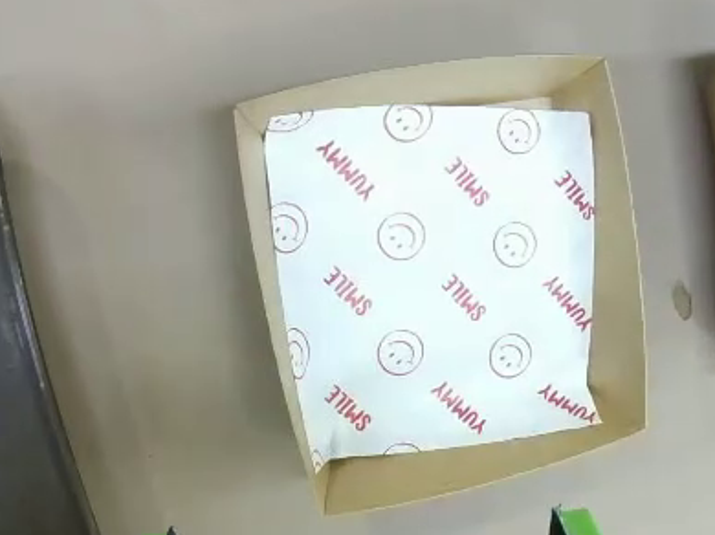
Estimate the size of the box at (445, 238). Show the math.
True size ≈ 15.3 cm
Opposite edges: (415, 67), (488, 482)
Apparent size = √((488 - 415)² + (482 - 67)²) = 421 px
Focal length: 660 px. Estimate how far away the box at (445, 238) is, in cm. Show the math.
Depth = focal length × true size / apparent size = 660 × 15.3 / 421 = 24.0 cm
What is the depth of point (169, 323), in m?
0.235
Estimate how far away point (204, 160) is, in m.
0.226
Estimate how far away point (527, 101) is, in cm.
24.0
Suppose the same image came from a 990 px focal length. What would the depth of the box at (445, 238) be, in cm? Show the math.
Depth = focal length × true size / apparent size = 990 × 15.3 / 421 = 36.0 cm
